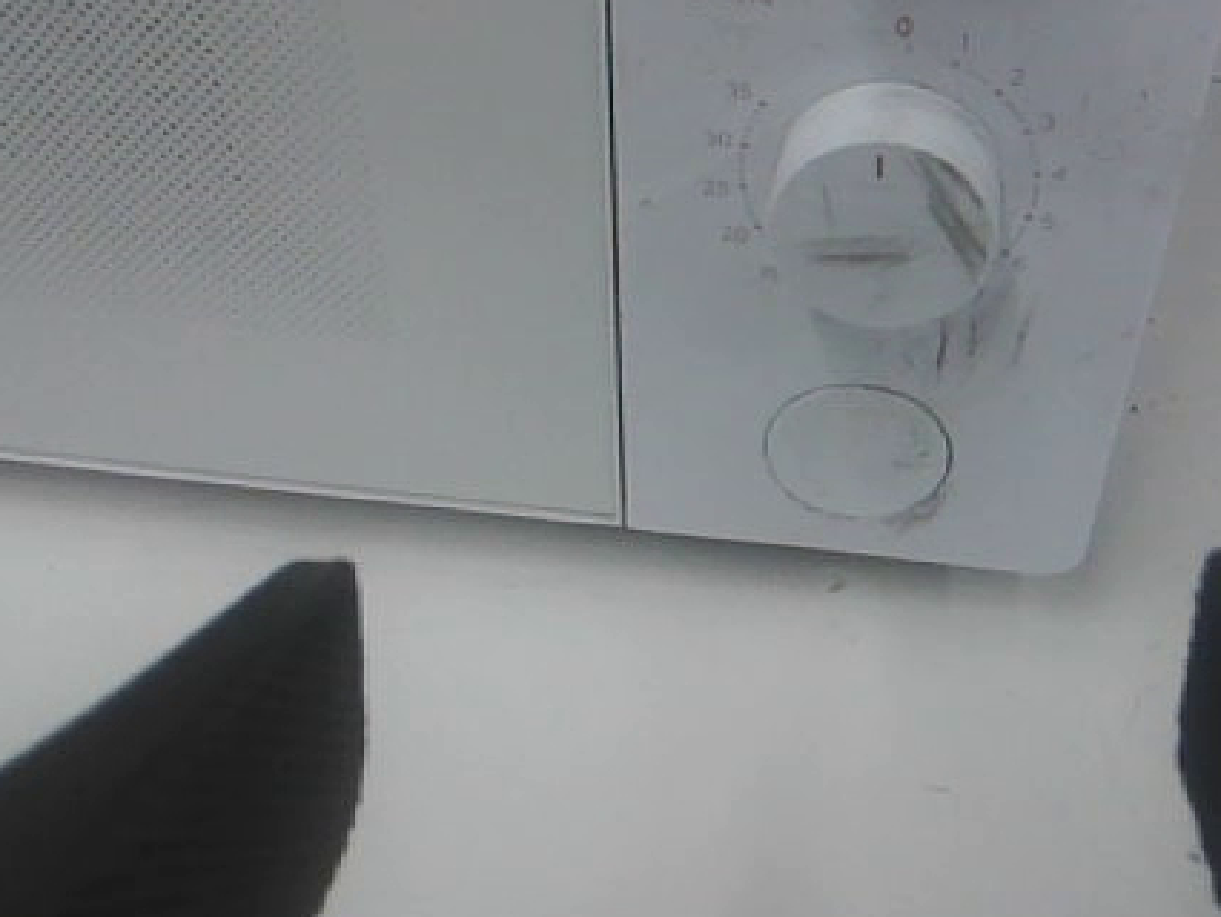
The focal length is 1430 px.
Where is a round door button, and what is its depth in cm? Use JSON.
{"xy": [858, 454], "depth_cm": 27.6}
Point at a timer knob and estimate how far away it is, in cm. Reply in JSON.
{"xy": [887, 199], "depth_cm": 21.9}
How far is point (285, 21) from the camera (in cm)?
23.5
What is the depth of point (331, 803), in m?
0.110
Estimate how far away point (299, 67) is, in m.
0.240
